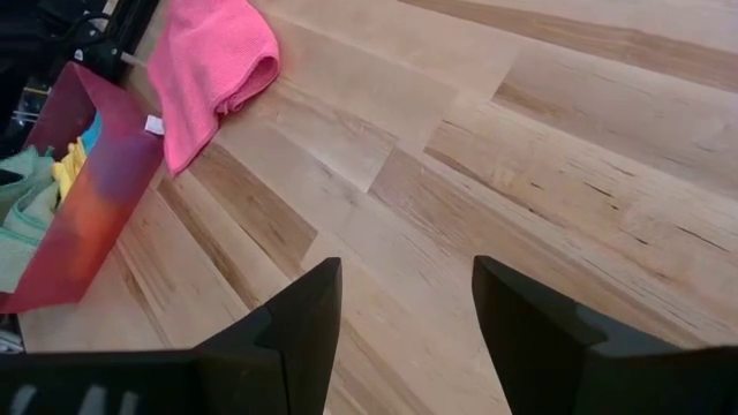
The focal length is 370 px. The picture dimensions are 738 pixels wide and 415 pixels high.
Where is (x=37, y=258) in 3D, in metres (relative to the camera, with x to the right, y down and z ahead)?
(-0.355, 0.052, 0.389)

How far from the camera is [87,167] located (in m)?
0.375

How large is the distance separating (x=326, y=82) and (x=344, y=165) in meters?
0.080

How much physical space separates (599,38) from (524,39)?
4.1cm

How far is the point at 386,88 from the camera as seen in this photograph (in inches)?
10.87

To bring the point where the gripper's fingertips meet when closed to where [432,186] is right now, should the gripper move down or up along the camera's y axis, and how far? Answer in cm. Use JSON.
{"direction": "up", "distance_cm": 3.3}

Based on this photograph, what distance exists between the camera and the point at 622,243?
7.09 inches

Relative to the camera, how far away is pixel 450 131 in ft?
0.792

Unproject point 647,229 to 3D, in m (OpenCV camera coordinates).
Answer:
(0.130, 0.010, 0.176)

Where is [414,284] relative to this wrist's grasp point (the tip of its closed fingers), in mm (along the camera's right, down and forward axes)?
(14, 28, 124)

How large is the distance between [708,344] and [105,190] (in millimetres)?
503

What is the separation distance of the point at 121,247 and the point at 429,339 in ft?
1.287

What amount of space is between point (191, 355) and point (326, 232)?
0.796 feet

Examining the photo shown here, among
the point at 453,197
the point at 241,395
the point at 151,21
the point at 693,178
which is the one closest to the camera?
the point at 241,395

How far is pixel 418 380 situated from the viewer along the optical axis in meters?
0.220

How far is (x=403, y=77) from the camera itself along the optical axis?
0.270 meters

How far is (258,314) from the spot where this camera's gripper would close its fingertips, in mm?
50

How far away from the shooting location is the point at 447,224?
23.0 centimetres

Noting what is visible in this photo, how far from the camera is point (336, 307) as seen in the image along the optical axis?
9.5 centimetres

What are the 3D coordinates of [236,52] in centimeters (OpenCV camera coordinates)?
(-12.9, -14.6, 34.7)

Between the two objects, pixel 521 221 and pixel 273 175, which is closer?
pixel 521 221

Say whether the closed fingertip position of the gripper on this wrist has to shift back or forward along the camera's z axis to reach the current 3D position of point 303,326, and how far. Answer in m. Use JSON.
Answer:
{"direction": "back", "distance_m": 0.041}

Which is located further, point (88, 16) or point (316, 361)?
point (88, 16)

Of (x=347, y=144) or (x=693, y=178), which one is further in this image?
(x=347, y=144)

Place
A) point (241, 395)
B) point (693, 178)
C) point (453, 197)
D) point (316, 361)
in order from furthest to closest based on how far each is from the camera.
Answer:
point (453, 197) → point (693, 178) → point (316, 361) → point (241, 395)

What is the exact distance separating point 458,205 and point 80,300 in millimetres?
484

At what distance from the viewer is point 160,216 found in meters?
0.402
